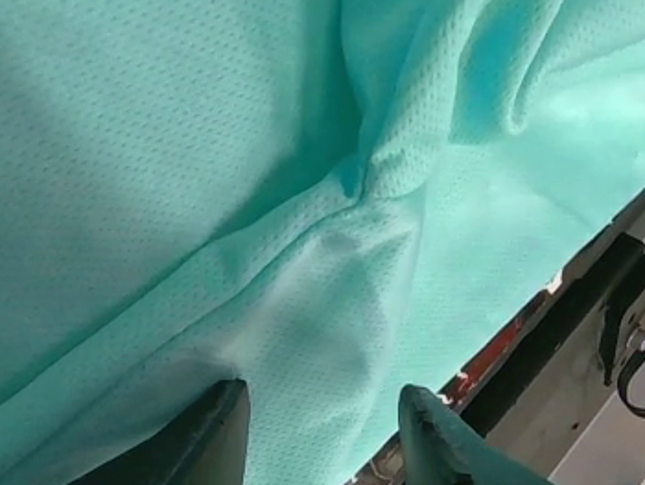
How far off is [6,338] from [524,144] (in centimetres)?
13.6

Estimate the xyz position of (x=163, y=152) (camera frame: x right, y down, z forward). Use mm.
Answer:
(-24, -13, 109)

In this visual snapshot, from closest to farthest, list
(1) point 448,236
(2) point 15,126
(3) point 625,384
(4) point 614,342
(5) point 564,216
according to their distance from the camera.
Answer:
(2) point 15,126 < (1) point 448,236 < (5) point 564,216 < (4) point 614,342 < (3) point 625,384

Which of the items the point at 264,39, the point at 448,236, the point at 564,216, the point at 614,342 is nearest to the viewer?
the point at 264,39

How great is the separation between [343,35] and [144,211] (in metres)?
0.046

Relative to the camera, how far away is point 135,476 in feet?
0.297

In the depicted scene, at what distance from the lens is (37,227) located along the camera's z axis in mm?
99

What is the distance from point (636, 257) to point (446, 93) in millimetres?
235

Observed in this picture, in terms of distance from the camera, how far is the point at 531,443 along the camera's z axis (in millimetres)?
329

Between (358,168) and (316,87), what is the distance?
0.016 m

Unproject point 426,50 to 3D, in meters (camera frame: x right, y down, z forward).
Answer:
(0.017, -0.030, 0.118)

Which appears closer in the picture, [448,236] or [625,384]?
[448,236]

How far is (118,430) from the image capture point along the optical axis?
0.117 metres

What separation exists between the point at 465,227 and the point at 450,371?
0.043m

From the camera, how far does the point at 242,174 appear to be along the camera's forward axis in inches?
4.83

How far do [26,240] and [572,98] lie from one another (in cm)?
14.7

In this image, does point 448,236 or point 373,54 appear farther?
point 448,236

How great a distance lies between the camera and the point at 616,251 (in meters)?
0.319

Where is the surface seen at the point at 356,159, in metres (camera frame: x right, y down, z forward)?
(0.006, -0.015, 0.132)

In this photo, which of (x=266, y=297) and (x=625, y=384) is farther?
(x=625, y=384)

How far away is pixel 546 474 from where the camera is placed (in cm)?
37.5

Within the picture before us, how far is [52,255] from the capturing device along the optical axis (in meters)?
0.103

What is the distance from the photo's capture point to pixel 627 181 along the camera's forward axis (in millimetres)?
238
